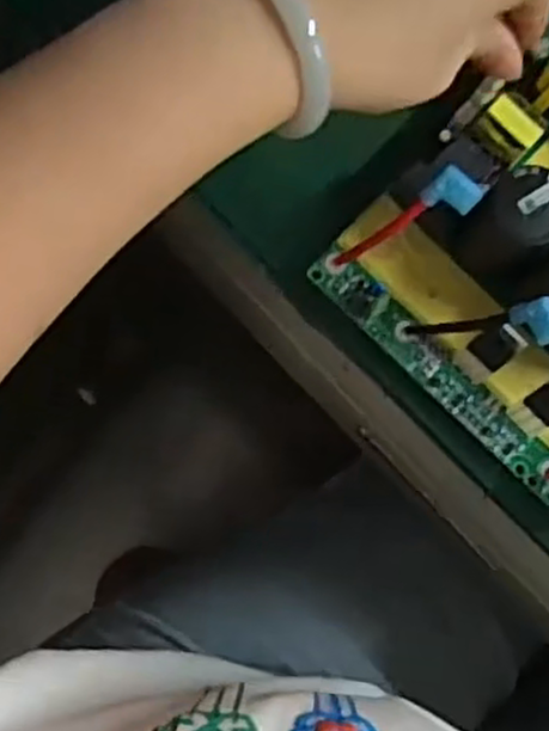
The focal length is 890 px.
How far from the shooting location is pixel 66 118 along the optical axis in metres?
0.270

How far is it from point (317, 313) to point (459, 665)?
262mm

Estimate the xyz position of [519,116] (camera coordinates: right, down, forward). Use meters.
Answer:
(0.095, -0.095, 0.353)

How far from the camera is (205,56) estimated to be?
10.63 inches

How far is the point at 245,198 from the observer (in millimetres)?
362

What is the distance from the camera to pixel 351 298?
0.363 metres

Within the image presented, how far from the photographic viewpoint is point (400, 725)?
0.274 metres

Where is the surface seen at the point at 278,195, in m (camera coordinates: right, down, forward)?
(0.002, -0.066, 0.362)

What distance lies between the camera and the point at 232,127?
0.282 m

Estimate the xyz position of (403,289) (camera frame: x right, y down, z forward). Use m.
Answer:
(0.053, -0.030, 0.366)

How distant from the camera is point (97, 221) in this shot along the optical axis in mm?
281

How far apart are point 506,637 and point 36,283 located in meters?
0.396

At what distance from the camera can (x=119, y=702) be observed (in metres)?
0.274

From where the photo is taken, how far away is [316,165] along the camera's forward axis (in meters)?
0.360
